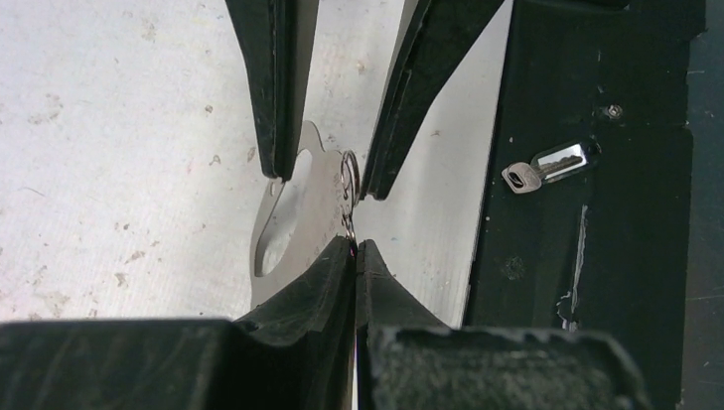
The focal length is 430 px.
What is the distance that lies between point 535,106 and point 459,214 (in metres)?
0.095

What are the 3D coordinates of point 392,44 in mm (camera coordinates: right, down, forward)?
(22, -115, 305)

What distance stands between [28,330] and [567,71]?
13.11 inches

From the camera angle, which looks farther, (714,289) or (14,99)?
(14,99)

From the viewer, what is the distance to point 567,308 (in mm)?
268

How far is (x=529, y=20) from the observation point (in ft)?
1.009

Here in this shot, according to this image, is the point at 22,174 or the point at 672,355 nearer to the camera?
the point at 672,355

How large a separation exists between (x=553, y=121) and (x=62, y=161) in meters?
0.334

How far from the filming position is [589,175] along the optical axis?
28.4 cm

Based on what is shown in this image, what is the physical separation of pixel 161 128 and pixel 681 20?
0.382 m

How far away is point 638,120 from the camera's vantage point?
0.958ft

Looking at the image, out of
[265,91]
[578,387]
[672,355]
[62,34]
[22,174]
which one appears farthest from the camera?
[62,34]

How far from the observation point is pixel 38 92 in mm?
298

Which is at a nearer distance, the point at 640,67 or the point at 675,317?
the point at 675,317

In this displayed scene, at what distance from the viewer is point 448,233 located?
0.279 m

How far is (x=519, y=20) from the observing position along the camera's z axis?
0.308m

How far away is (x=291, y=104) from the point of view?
115 millimetres

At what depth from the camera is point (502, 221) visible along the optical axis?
0.280 m

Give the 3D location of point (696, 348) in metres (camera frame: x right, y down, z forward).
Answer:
(0.209, 0.090, 0.263)

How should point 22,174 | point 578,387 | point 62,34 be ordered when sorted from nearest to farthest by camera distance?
1. point 578,387
2. point 22,174
3. point 62,34

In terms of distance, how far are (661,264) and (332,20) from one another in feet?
0.914

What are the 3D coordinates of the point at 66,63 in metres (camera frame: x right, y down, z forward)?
(-0.209, -0.100, 0.302)

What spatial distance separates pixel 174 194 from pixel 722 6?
41.8cm
